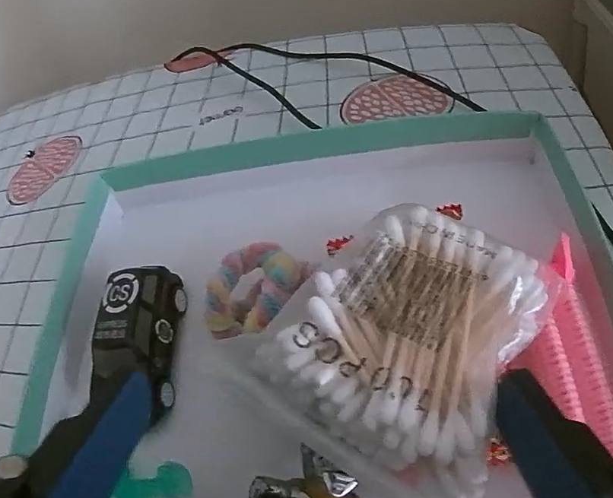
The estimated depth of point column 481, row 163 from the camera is 22.5 centimetres.
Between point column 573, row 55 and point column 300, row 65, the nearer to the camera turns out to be point column 300, row 65.
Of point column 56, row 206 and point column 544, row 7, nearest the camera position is point column 56, row 206.
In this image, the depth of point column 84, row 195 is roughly 28.6 centimetres.
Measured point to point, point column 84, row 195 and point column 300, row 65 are 18.0 centimetres apart.
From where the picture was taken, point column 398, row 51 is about 31.5 centimetres away.
